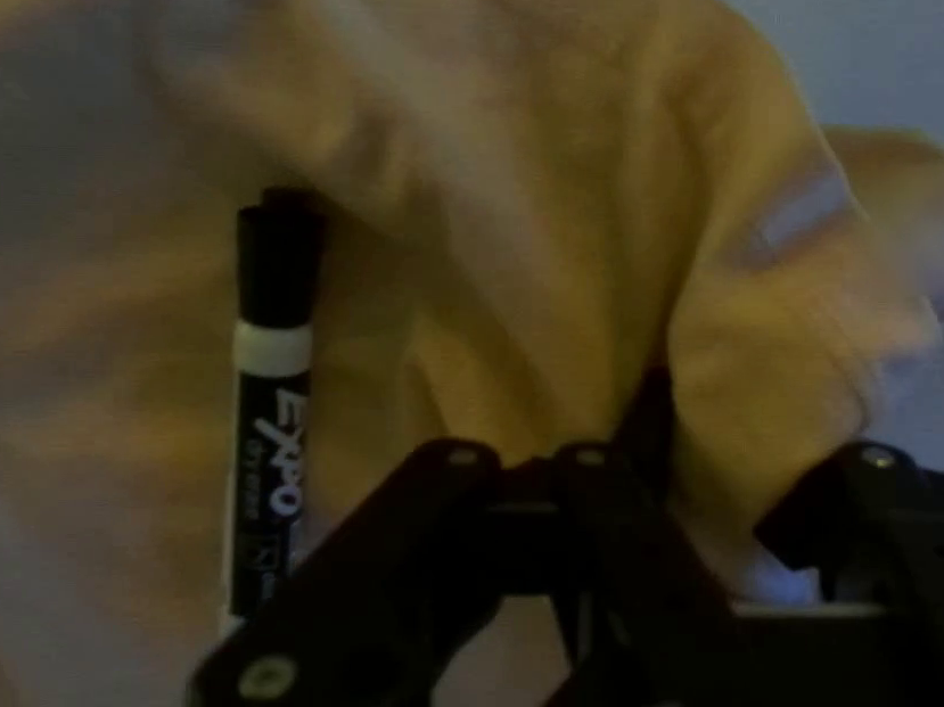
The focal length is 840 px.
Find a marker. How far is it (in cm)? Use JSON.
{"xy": [281, 227], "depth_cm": 18.0}
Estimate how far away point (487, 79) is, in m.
0.173
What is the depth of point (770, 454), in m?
0.139
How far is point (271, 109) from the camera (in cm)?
17.9
